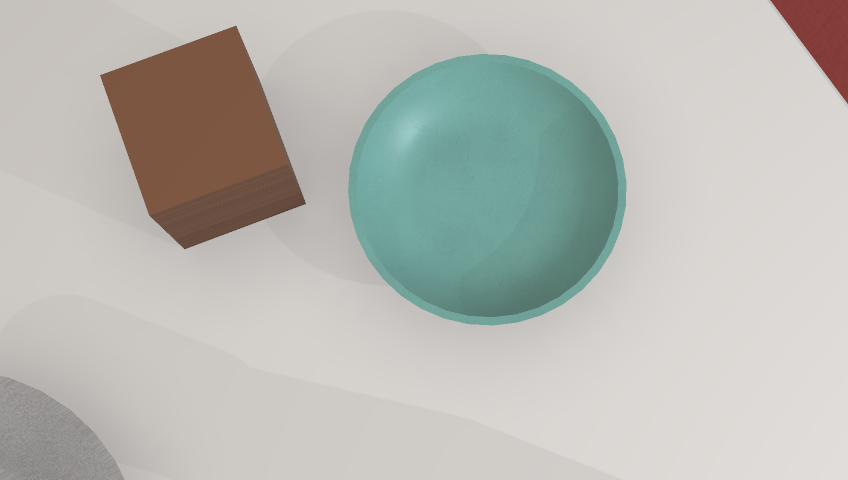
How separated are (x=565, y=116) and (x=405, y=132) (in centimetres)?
6.0

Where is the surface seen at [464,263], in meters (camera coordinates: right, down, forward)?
(0.015, 0.009, 0.488)

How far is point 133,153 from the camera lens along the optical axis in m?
0.437

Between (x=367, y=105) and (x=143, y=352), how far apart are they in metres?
0.126

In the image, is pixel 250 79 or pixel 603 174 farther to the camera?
pixel 603 174

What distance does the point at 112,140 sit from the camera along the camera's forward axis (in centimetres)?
50.3

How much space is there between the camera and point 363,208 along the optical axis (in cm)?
48.0

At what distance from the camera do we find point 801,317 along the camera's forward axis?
0.488m

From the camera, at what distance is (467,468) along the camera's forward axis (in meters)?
0.478

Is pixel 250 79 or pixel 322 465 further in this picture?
pixel 322 465

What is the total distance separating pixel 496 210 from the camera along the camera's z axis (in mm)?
492

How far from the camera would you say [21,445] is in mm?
471

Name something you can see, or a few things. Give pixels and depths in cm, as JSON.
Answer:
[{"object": "bowl", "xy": [487, 189], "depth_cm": 49.4}]

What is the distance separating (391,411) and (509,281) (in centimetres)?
6.5

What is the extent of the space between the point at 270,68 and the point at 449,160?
3.11 inches

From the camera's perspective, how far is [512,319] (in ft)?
1.538

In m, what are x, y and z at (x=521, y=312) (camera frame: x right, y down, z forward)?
(0.035, 0.026, 0.469)
